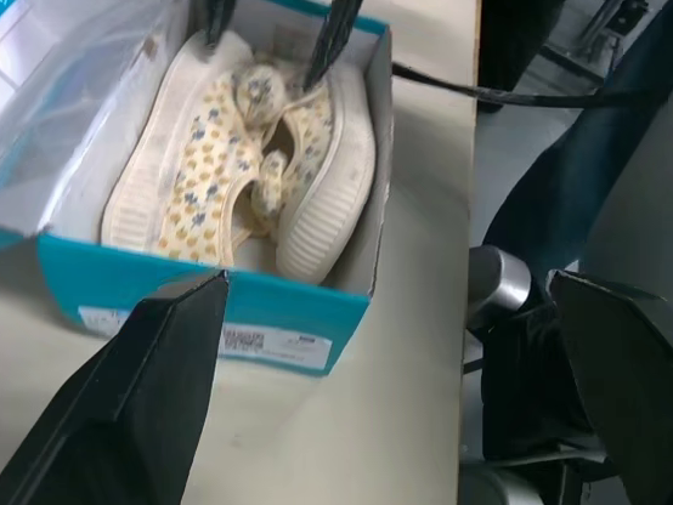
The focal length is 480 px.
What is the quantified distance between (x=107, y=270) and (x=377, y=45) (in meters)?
0.220

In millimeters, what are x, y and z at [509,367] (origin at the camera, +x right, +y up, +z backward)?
(137, -91, -372)

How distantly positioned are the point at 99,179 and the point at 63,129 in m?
0.027

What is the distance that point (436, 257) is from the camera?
31.5 centimetres

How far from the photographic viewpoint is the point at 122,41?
24.7 centimetres

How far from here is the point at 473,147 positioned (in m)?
0.390

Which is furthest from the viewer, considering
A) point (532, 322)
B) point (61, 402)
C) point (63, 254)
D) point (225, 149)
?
point (532, 322)

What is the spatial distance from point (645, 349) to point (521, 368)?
1.032 feet

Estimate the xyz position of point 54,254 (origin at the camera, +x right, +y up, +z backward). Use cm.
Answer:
(-10.4, -0.1, -17.7)

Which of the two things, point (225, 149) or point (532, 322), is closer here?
point (225, 149)

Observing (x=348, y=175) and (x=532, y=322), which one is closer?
(x=348, y=175)

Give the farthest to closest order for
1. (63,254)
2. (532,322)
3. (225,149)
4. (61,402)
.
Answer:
(532,322)
(225,149)
(63,254)
(61,402)

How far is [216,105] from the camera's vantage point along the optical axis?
256 millimetres

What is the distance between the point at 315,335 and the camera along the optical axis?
0.692ft

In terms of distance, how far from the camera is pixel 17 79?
290 mm

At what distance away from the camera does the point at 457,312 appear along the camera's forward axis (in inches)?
11.64

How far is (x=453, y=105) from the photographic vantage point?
16.24 inches

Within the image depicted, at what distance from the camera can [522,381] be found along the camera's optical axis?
35.7 centimetres

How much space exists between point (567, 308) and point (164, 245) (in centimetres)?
17.9

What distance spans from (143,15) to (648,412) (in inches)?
11.37

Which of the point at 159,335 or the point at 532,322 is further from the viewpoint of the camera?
the point at 532,322

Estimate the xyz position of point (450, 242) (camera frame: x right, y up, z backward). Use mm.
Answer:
(78, 7, -325)

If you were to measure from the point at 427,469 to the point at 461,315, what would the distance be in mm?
97
